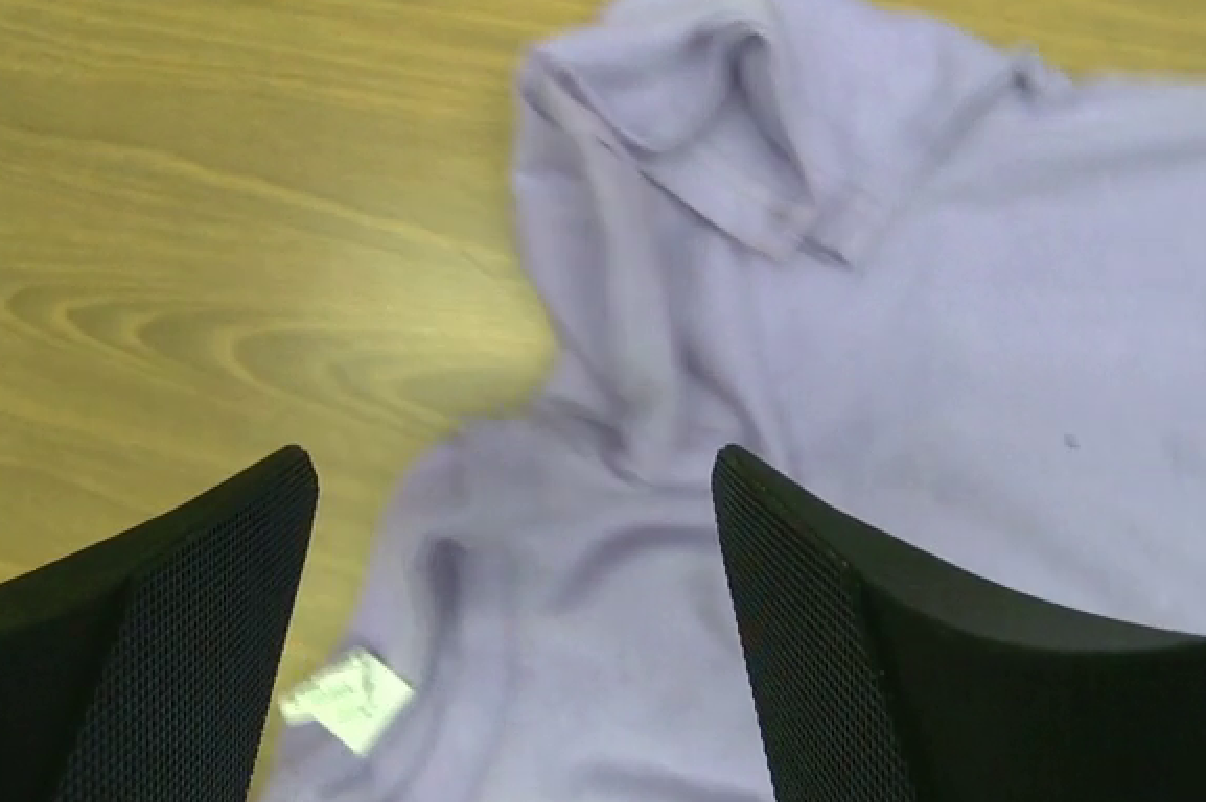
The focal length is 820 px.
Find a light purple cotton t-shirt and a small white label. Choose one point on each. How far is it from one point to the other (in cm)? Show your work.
Light purple cotton t-shirt: at (841, 239), depth ≈ 25.2 cm
Small white label: at (358, 696), depth ≈ 25.2 cm
Offset in the image plane ≈ 20.5 cm
Depth offset = 25.2 − 25.2 = 0.0 cm
Total distance = √(offset in the image plane² + depth offset²) = √(20.5² + 0.0²) = 20.5 cm
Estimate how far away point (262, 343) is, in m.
0.274
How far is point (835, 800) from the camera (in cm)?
8.8
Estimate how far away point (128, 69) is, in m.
0.278
